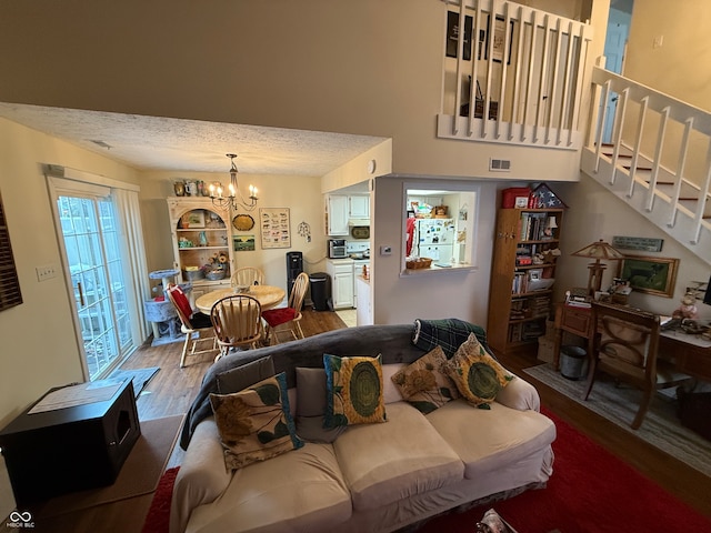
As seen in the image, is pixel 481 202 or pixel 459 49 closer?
pixel 459 49

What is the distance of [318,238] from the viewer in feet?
17.1

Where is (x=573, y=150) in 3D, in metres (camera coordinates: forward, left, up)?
(3.06, -2.40, 1.27)

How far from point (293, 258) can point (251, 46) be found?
333 cm

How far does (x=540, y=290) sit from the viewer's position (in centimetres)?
345

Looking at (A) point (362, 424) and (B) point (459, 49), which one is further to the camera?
(B) point (459, 49)

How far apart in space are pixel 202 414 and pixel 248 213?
147 inches

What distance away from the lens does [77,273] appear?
2666 millimetres

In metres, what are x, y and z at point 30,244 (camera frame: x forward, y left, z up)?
(2.02, 2.35, 0.16)

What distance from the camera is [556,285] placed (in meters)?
3.57

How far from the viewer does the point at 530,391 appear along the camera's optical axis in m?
1.85

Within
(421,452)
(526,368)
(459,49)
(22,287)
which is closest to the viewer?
(421,452)

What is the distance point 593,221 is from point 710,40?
2039 millimetres

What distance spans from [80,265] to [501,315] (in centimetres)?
462

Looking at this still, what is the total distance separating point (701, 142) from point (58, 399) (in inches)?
242

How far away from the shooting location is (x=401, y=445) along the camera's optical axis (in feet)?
4.92

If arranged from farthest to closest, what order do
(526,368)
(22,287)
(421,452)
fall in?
(526,368) → (22,287) → (421,452)

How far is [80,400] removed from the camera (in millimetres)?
1876

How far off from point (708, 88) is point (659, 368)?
2965mm

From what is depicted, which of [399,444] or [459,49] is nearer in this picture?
[399,444]

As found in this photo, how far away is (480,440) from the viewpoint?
155 centimetres

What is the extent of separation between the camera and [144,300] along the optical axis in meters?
3.80

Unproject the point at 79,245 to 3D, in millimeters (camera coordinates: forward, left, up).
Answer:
(2758, 2733, 203)
